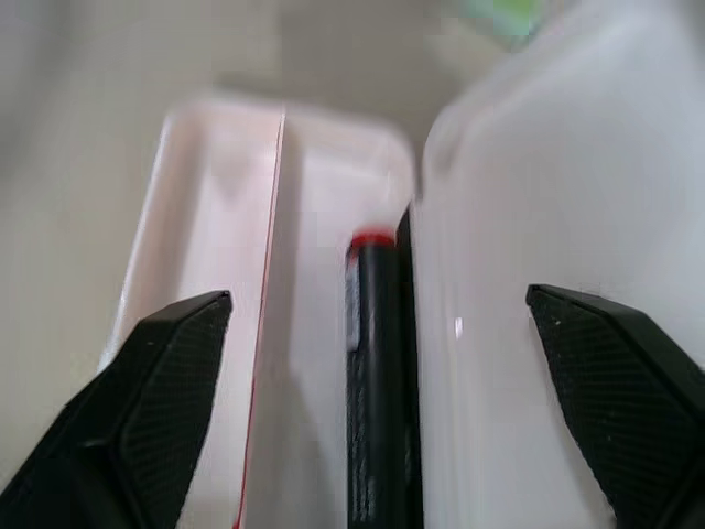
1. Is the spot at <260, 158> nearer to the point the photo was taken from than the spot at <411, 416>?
No
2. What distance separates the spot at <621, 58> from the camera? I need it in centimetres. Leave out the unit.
10.4
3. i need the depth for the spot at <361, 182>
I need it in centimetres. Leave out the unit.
17.7
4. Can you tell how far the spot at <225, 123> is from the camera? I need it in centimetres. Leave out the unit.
17.5
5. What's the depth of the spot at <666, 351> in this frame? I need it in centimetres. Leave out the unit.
6.8
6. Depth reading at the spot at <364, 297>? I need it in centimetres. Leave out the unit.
14.5
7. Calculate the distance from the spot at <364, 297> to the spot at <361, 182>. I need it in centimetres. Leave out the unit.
5.5
